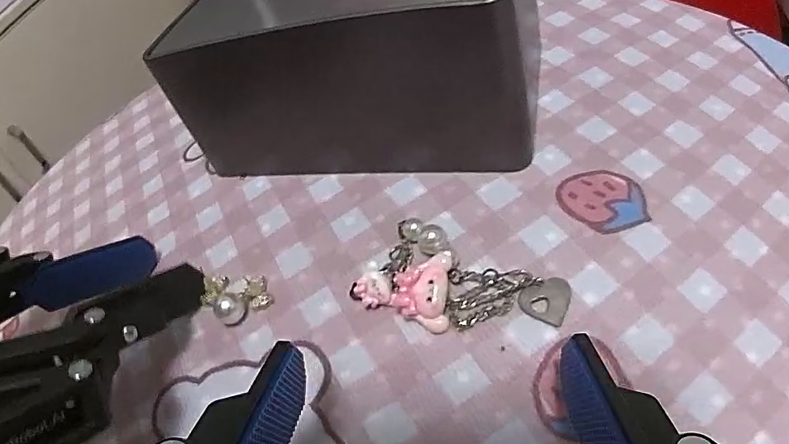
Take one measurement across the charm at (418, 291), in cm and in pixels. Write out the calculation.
Physical size ≈ 1.7 cm
Edges: (393, 290), (449, 293)
Size in pixels = √((449 − 393)² + (293 − 290)²) = 56 px
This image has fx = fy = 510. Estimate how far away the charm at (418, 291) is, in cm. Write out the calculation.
Depth = focal length × physical size ÷ size in pixels = 510 × 1.7 ÷ 56 = 15.5 cm
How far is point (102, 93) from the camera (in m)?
0.725
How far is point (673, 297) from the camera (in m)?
0.139
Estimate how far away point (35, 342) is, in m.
0.106
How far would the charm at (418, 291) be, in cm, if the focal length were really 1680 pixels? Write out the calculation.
Depth = focal length × physical size ÷ size in pixels = 1680 × 1.7 ÷ 56 = 51.0 cm
